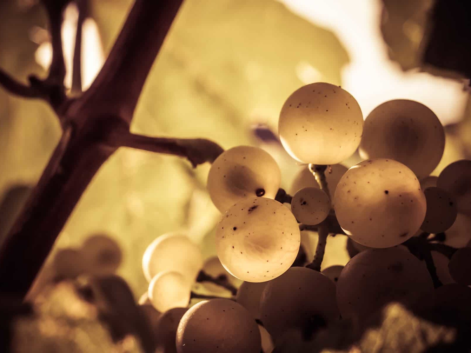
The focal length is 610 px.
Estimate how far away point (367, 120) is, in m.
0.108
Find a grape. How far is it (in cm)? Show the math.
Location: (379, 203)
Edges: (336, 187), (422, 219)
Span in the image = √((422 - 336)² + (219 - 187)²) = 92 px
True span ≈ 1.3 cm
Depth = focal length × true span / span in the image = 610 × 1.3 / 92 = 8.6 cm
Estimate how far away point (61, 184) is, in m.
0.114
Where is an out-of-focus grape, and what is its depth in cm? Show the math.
Location: (381, 281)
Edges: (336, 295), (426, 267)
Span in the image = √((426 - 336)² + (295 - 267)²) = 94 px
True span ≈ 1.4 cm
Depth = focal length × true span / span in the image = 610 × 1.4 / 94 = 9.1 cm
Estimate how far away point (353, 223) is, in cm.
9.1
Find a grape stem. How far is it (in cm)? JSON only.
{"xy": [216, 281], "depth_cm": 11.8}
